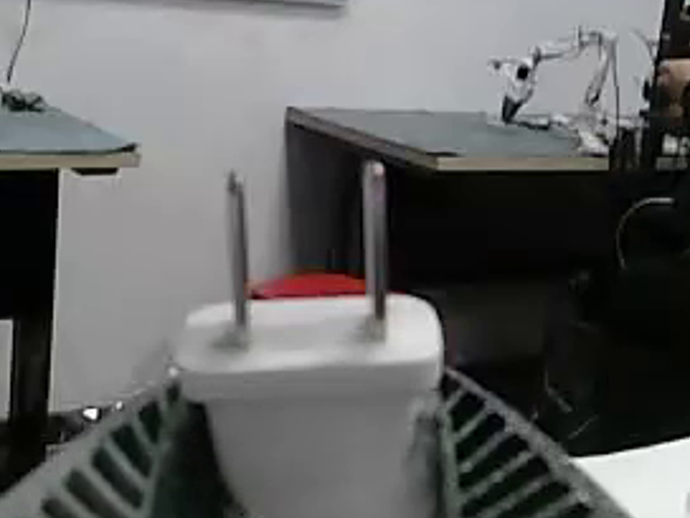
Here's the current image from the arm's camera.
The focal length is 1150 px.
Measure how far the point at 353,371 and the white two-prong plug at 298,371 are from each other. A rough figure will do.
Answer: 5 mm
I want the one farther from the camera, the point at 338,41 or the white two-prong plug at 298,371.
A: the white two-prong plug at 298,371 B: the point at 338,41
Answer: B
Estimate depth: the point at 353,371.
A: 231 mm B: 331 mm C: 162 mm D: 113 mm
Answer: D
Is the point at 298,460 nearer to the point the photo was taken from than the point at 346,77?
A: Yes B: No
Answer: A
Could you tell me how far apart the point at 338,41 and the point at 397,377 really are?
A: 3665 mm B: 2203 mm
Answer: B
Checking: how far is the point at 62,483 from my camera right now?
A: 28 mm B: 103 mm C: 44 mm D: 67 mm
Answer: B
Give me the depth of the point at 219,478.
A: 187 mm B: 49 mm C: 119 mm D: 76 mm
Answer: C
